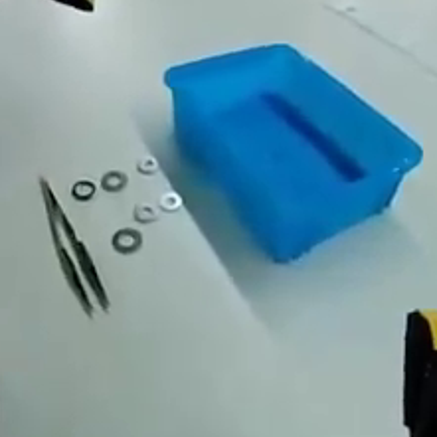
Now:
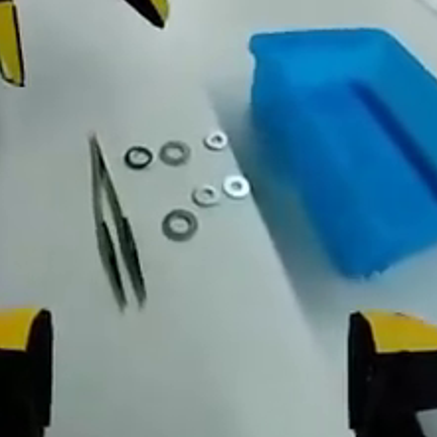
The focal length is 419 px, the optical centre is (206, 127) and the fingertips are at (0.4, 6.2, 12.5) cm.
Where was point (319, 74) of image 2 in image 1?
[230, 92]
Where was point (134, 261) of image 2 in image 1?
[93, 277]
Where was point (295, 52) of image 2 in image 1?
[207, 78]
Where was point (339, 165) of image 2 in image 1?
[257, 167]
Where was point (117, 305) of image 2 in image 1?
[87, 317]
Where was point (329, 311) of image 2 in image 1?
[268, 297]
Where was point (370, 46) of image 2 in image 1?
[275, 60]
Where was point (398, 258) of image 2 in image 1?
[321, 238]
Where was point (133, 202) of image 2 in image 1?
[85, 228]
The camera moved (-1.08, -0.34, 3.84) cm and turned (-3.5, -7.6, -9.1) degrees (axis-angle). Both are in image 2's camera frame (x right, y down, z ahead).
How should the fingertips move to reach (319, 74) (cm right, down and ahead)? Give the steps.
In image 1: (230, 92)
Lens distortion: too large to triangulate
Estimated depth ≈ 31.3 cm
Right of the camera ≈ 8.7 cm
Down from the camera ≈ -4.1 cm
From the fingertips = (right, down, depth) - fingertips = (8.7, -4.1, 31.3) - (0.4, 6.2, 12.5) = (8.3, -10.3, 18.8) cm
Between the fingers? no
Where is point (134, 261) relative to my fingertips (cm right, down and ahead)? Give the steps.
In image 1: (93, 277)
Lens distortion: too large to triangulate
Estimated depth ≈ 20.7 cm
Right of the camera ≈ -3.7 cm
Down from the camera ≈ 6.9 cm
From the fingertips = (right, down, depth) - fingertips = (-3.7, 6.9, 20.7) - (0.4, 6.2, 12.5) = (-4.1, 0.7, 8.2) cm
Between the fingers? no
